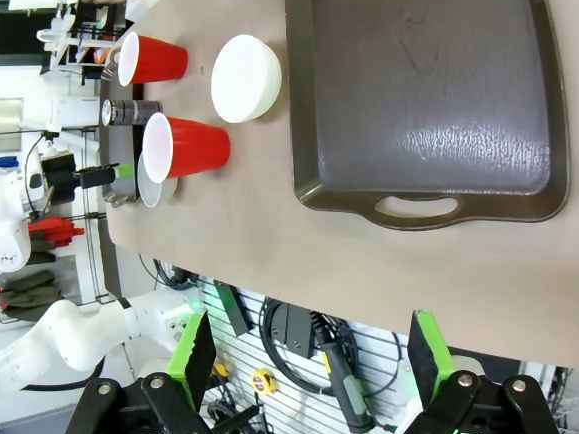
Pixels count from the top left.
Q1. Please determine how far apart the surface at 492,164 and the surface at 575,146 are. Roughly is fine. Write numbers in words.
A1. Eight centimetres.

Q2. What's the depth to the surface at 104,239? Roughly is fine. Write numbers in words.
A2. Three hundred ninety-eight centimetres.

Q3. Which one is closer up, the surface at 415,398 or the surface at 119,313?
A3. The surface at 415,398.

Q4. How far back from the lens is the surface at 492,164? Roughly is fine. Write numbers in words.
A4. Twenty-eight centimetres.

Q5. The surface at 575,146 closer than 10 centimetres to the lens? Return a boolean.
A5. False

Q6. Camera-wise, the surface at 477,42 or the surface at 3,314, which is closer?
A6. The surface at 477,42.

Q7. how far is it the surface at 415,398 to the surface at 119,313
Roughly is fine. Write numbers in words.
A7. Seventy-four centimetres.

